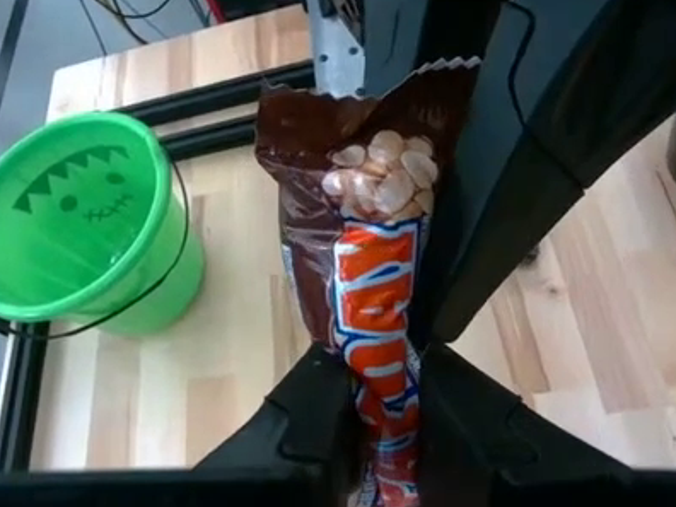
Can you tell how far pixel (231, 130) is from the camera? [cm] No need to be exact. 54 centimetres.
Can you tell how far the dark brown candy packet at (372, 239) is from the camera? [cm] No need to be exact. 8 centimetres.
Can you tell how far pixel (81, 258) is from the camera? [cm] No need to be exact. 49 centimetres.
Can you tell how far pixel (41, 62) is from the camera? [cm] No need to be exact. 211 centimetres.
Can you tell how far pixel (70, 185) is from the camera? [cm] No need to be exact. 46 centimetres.
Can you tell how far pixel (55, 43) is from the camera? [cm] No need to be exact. 214 centimetres.
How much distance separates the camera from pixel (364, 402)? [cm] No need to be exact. 9 centimetres.
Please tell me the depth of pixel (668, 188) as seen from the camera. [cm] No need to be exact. 44 centimetres.
